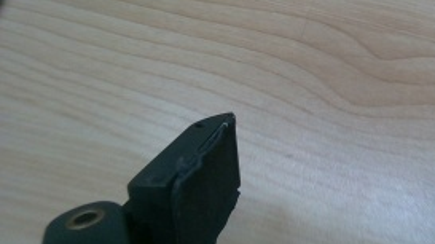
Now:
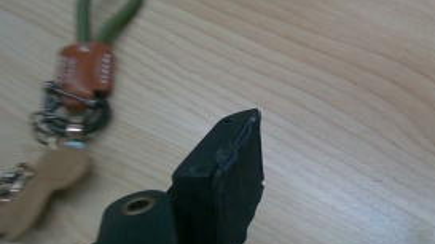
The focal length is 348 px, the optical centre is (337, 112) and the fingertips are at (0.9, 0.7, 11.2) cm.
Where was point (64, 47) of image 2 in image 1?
out of view
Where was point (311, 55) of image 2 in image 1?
[205, 27]
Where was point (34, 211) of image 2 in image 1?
out of view
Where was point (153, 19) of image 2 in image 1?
[17, 18]
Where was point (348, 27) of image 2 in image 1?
out of view
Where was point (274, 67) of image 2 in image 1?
[164, 48]
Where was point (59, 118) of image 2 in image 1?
out of view
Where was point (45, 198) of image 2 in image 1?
out of view
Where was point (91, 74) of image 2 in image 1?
out of view
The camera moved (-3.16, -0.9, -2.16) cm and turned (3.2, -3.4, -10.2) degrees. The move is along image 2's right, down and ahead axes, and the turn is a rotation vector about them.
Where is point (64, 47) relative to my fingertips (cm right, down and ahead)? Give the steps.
In image 1: out of view, so can't triangulate
Estimated depth ~ 18.6 cm
Right of the camera ~ -14.8 cm
Down from the camera ~ -3.6 cm
Offset = (right, down, depth) - fingertips = (-14.8, -3.6, 18.6) - (0.9, 0.7, 11.2) = (-15.7, -4.3, 7.4) cm
Between the fingers? no
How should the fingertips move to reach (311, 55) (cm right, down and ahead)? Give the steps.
In image 1: (205, 27)
Lens distortion: small
With the camera's turn undone = (205, 27) rotated by (-3.2, 3.4, 10.2) degrees = (244, 29)
Shift in x = 244 - 311 = -67 px
Pixels from centre = 244 - 337 = -93 px
Depth = (focal length * move right - pixels from centre * move ahead) / shift = (348 * (-3.16) - (-93) * (-2.16)) / (-67) = (-1099.68 - 200.88) / (-67) = -1300.56 / (-67) = 19.4 cm
Right of the camera = (x - centre x) * depth / focal length = (311 - 337) * 19.4 / 348 = -1.4 cm
Down from the camera = (y - centre y) * depth / focal length = (55 - 112) * 19.4 / 348 = -3.2 cm
Offset = (right, down, depth) - fingertips = (-1.4, -3.2, 19.4) - (0.9, 0.7, 11.2) = (-2.3, -3.9, 8.2) cm
Between the fingers? no
